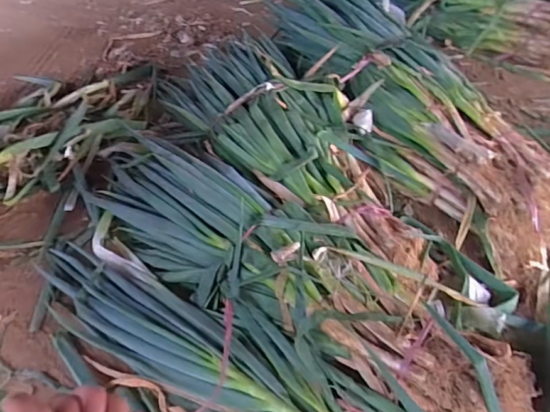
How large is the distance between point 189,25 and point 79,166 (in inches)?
41.21

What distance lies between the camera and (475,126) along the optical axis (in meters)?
1.107

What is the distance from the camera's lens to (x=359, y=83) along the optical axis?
1.297m

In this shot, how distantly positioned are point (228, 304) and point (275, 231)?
0.180 metres

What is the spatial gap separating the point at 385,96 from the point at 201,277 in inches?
27.13

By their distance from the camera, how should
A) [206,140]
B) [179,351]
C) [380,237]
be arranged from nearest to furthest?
[179,351], [380,237], [206,140]

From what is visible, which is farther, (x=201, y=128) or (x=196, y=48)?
(x=196, y=48)

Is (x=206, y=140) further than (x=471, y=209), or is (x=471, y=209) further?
(x=206, y=140)

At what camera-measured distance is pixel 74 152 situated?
53.32 inches

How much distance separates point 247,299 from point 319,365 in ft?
0.635

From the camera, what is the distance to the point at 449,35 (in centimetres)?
175.7

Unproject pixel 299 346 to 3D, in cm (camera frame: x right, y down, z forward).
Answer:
(4.6, 27.1, 88.7)

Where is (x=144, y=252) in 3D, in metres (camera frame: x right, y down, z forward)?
(-0.319, 0.113, 1.094)

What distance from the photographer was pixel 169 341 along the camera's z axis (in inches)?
36.61

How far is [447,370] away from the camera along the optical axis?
2.634ft

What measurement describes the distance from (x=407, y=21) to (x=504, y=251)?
113.7 centimetres

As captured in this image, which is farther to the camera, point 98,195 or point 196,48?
point 196,48

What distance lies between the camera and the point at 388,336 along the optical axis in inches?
33.17

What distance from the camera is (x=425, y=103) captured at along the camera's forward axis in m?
1.169

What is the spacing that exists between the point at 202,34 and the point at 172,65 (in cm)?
27.2

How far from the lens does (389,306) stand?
900 millimetres

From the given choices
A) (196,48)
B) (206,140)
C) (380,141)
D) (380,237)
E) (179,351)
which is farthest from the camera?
(196,48)

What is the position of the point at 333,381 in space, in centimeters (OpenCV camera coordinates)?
(11.0, 33.4, 87.7)
